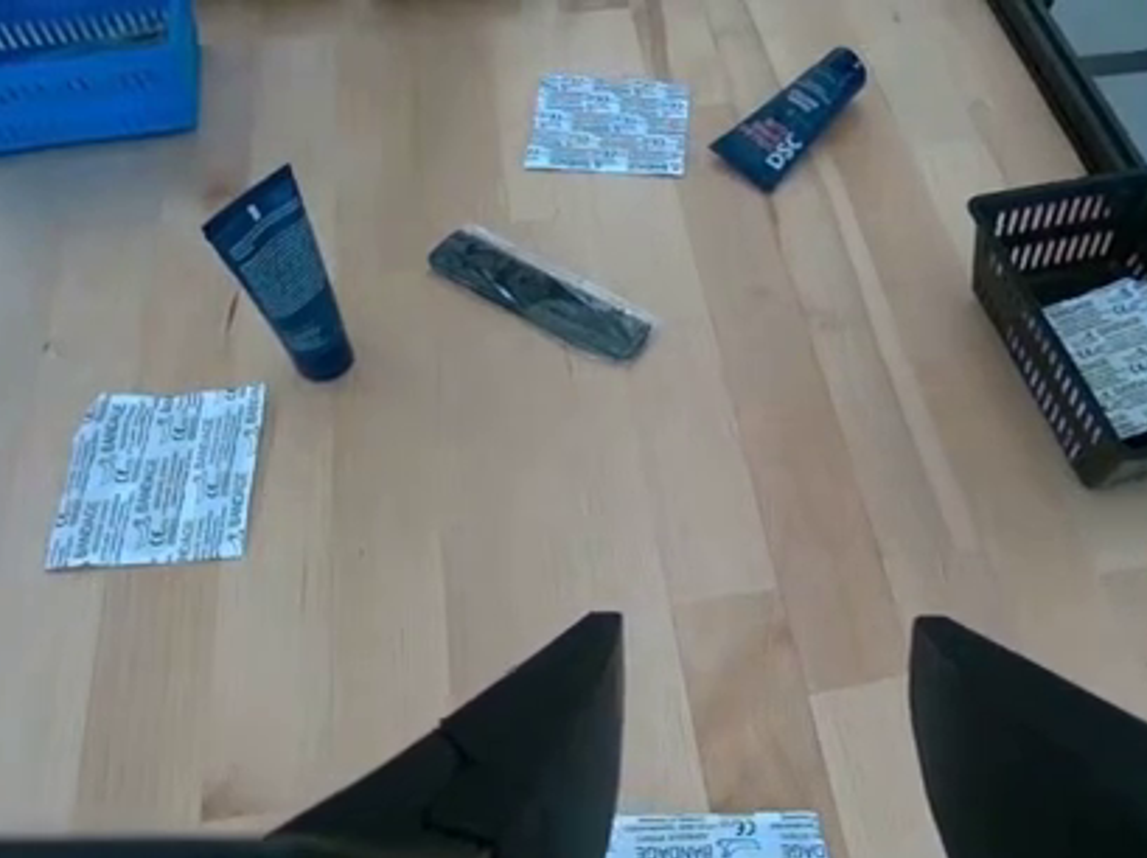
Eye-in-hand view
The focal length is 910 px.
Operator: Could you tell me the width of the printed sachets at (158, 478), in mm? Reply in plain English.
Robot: The printed sachets at (158, 478) is approximately 86 millimetres in width.
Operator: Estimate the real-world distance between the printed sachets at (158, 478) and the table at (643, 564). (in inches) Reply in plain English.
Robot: The printed sachets at (158, 478) and the table at (643, 564) sit about 8.8 inches from each other.
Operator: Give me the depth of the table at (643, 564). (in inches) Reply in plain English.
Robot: The estimated depth of the table at (643, 564) from the camera is 15.6 inches.
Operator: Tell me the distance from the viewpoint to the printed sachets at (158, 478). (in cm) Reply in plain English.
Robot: The estimated depth of the printed sachets at (158, 478) from the camera is 40.9 centimetres.
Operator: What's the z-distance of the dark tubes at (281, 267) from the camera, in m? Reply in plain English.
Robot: In camera coordinates, the dark tubes at (281, 267) has a depth of 0.382 metres.
